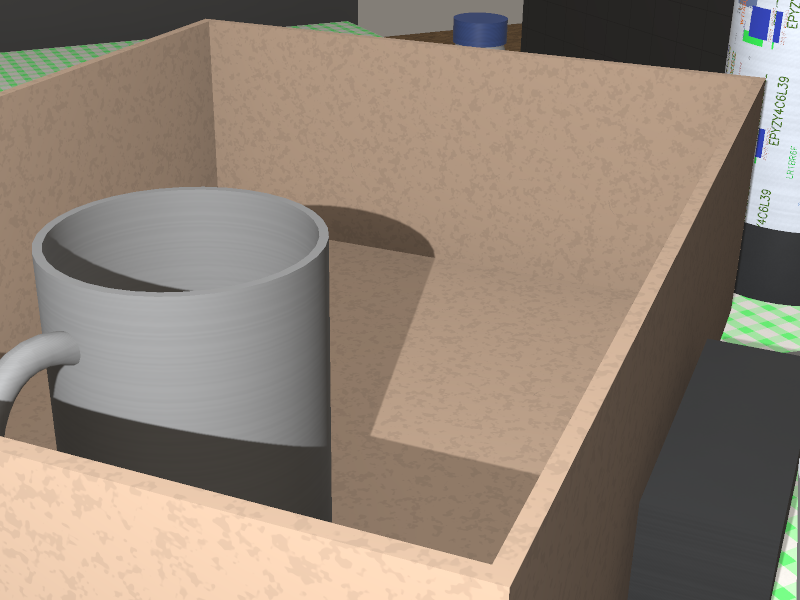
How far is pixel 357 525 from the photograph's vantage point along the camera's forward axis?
1.376 ft

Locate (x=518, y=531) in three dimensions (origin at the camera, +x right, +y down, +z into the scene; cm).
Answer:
(2.3, 4.4, 22.3)

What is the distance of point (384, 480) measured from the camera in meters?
0.446

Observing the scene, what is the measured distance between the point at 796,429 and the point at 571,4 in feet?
3.094

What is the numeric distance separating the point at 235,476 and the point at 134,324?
5.9 cm

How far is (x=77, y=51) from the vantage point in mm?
1082

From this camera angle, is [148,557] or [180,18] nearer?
[148,557]

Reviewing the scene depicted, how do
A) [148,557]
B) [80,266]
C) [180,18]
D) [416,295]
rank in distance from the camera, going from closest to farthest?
[148,557] < [80,266] < [416,295] < [180,18]

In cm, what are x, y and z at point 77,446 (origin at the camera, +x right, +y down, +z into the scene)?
(-9.9, 4.5, 35.8)

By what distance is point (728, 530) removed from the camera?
1.119ft

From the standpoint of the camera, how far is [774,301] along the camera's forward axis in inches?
23.73

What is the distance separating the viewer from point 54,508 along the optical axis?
24.6 cm

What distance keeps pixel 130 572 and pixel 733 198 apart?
33.4 cm

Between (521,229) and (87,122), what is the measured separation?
0.743 feet

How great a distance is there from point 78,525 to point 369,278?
1.246 ft

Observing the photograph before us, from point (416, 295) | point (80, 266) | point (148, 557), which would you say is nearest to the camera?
point (148, 557)

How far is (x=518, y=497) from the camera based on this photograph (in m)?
0.437

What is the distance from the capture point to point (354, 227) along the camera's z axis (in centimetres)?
65.5

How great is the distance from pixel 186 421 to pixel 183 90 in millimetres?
326

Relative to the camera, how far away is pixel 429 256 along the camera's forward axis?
2.114ft

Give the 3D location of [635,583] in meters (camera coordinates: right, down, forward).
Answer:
(0.073, 0.088, 0.361)

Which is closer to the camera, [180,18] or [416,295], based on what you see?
[416,295]

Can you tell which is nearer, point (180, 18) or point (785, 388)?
point (785, 388)
